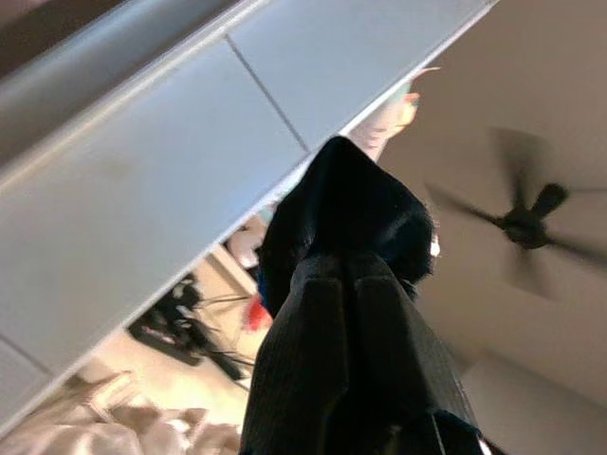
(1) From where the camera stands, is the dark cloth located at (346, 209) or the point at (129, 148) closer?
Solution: Should be the dark cloth located at (346, 209).
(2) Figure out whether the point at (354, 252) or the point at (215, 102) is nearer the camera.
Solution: The point at (354, 252) is closest.
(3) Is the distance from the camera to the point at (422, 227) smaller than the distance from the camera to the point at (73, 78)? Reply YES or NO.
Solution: YES
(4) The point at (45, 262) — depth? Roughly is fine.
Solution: 264 mm.
